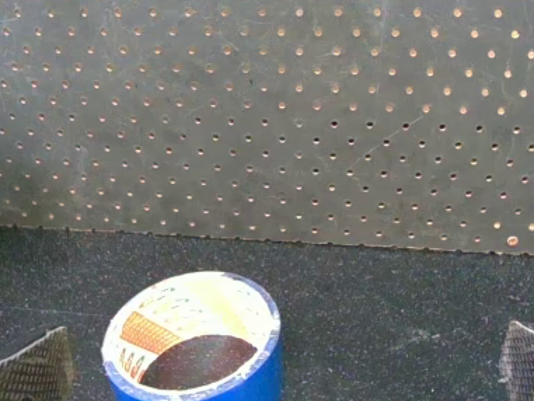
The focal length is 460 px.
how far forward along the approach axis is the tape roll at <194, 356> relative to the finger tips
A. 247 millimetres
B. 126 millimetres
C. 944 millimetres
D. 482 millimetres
B
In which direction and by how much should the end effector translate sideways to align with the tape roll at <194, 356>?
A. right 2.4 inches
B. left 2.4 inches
B
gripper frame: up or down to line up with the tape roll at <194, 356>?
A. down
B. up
A
